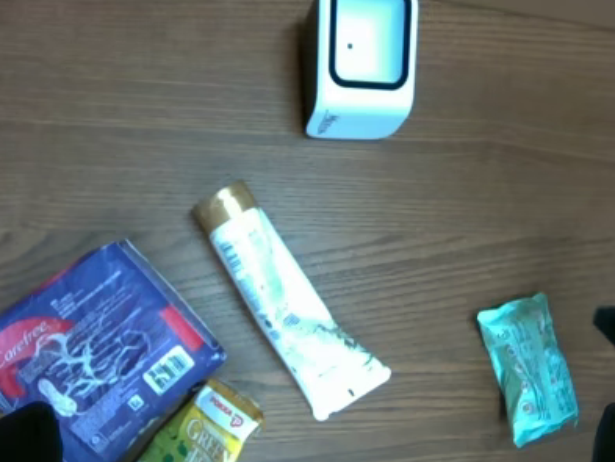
> How far off is the mint-green packet located at (515,326) from the hand's fingertips?
~0.442 meters
> Tell the distance of the fingers tips to the purple packet located at (102,350).
~0.295 meters
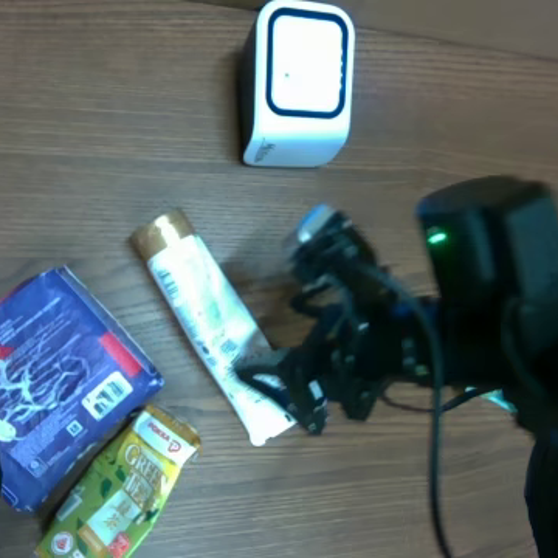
> How far off is the yellow green tea packet located at (117,501) from the hand's fingertips?
~0.314 meters
> Tell the distance of the fingers tips to the purple packet located at (37,374).
~0.295 meters
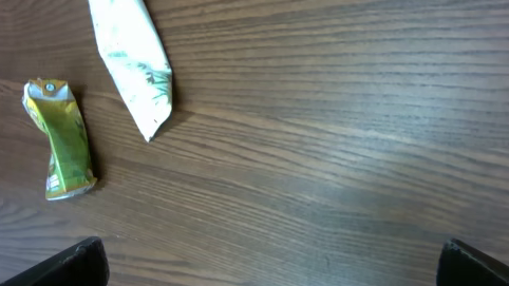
> How far off is the yellow green tea packet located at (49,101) from the hand's fingertips?
~0.380 meters
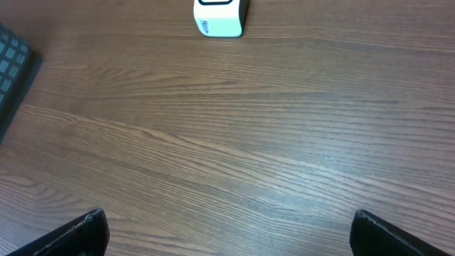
> How far off is the small white scanner from the hand's fingertips?
~0.432 meters
